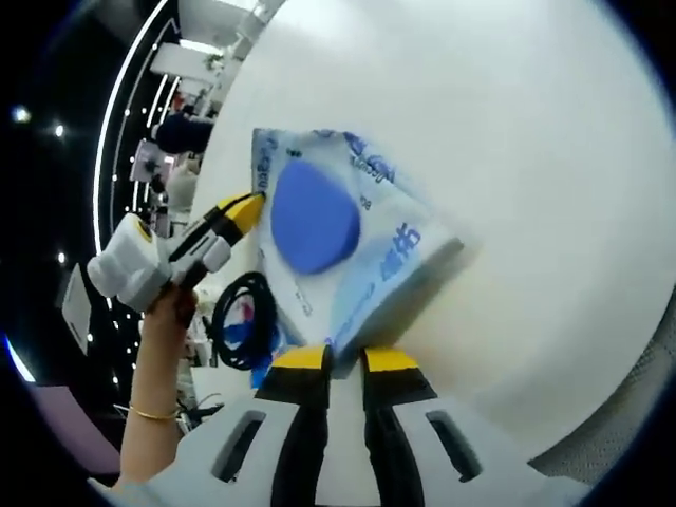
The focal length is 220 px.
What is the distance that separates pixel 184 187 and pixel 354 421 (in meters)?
2.602

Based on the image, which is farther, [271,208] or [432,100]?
[271,208]

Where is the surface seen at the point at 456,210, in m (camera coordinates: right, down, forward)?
(0.051, -0.017, 0.092)

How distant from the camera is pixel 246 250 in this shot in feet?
0.879

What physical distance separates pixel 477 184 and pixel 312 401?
10.9 centimetres

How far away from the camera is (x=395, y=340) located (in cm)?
11.0

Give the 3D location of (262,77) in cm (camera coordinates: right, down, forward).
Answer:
(-16.8, -35.4, 34.2)

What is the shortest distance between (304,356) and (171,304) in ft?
0.514

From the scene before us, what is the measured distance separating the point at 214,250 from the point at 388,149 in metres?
0.171

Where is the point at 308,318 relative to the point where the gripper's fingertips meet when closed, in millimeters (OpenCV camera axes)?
(-35, -8, 19)

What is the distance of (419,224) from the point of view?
0.092m

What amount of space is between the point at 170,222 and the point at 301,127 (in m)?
3.699

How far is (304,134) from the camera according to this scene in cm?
16.5

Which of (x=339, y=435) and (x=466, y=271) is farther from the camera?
(x=339, y=435)

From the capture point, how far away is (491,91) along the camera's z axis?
73mm

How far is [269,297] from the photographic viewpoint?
203 mm

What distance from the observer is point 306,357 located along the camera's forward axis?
0.094m

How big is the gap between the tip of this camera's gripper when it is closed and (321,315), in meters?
0.031

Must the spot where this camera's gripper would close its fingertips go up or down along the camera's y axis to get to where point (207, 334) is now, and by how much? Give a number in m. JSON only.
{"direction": "down", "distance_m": 0.048}

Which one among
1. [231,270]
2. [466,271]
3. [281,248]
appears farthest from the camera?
[231,270]

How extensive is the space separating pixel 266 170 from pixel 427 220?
0.589 ft

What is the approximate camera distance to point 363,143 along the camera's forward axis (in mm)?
126

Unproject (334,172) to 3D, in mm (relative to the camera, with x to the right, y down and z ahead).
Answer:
(-6, -51, 145)

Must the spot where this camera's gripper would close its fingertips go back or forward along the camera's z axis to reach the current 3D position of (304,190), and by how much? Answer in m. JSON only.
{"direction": "forward", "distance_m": 0.033}

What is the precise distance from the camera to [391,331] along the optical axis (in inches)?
4.44

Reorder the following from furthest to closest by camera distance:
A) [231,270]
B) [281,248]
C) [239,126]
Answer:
[239,126] > [231,270] > [281,248]
